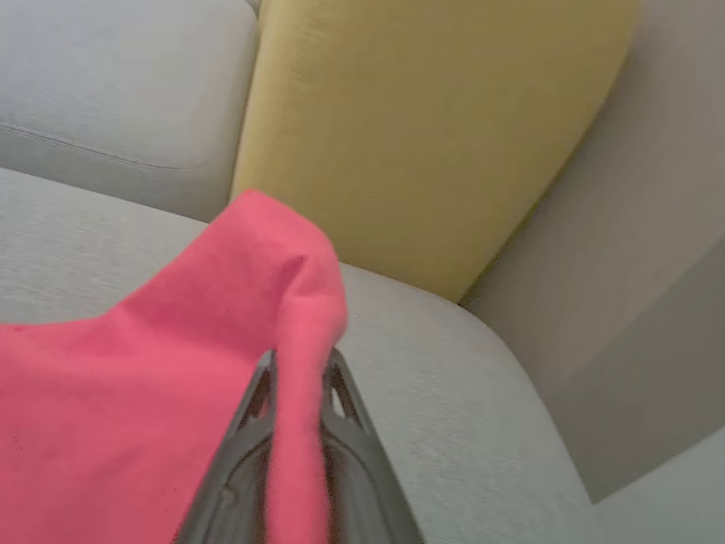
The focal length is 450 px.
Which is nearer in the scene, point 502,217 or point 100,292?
point 100,292

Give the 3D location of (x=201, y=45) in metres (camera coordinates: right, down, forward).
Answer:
(-0.291, -0.408, 0.820)

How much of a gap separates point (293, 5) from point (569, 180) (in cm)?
30.8

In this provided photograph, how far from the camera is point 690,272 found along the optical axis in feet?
1.239

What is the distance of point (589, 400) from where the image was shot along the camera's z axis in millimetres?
454

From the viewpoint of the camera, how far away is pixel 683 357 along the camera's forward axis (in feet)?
1.469

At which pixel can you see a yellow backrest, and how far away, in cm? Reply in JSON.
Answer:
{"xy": [423, 100], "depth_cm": 42.1}

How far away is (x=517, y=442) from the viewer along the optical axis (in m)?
0.331

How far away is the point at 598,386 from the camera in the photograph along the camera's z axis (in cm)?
44.6

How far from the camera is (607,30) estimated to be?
0.433 metres

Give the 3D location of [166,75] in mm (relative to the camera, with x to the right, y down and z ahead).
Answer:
(-283, -284, 645)

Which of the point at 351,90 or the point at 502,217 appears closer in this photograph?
the point at 351,90

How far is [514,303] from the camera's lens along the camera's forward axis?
509 mm

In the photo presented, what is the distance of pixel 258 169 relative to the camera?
1.476 ft

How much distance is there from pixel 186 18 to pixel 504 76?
753mm

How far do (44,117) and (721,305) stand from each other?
2.178ft

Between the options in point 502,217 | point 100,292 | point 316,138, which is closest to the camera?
point 100,292

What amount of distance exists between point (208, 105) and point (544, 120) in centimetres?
44.9
